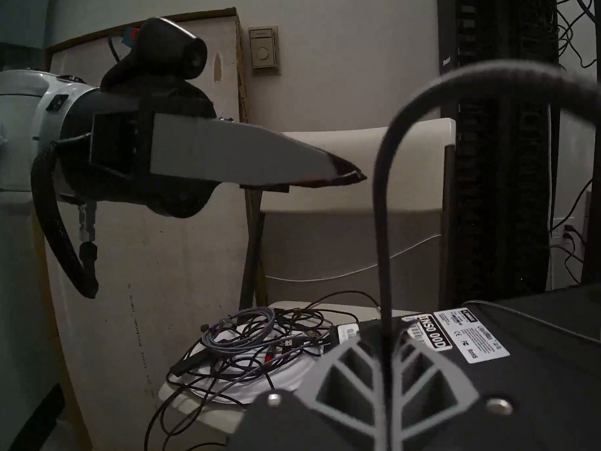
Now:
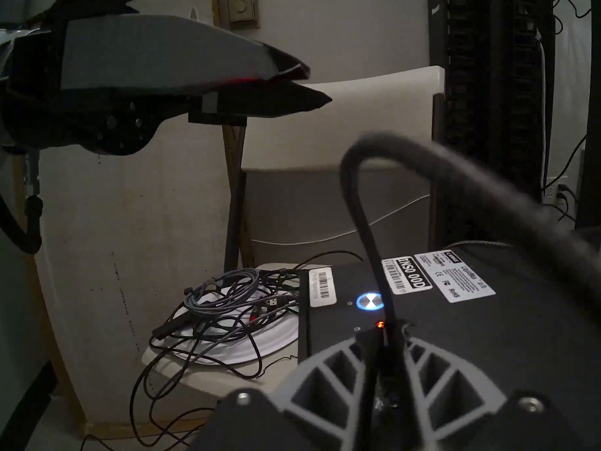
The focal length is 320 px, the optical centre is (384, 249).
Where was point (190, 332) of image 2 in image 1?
[208, 370]
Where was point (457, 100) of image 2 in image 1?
[466, 147]
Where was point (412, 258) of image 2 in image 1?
[431, 316]
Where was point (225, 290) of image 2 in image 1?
[240, 328]
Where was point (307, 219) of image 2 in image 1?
[320, 257]
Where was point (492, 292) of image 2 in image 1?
[507, 353]
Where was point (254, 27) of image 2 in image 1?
[275, 75]
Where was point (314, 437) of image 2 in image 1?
on the gripper
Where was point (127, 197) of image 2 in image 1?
[148, 232]
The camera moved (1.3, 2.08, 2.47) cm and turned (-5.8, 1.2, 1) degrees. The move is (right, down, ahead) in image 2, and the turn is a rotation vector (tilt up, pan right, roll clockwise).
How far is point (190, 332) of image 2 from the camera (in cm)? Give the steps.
In image 1: (208, 370)
Lens distortion: too large to triangulate
Estimated depth ~ 49.4 cm
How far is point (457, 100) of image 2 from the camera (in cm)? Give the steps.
In image 1: (466, 147)
Lens distortion: small
Without the rotation = (466, 147) rotated by (5.8, -1.2, -1) degrees = (460, 109)
Shift in y = 109 - 100 = 9 px, too small to triangulate
Estimated depth ~ 89.8 cm
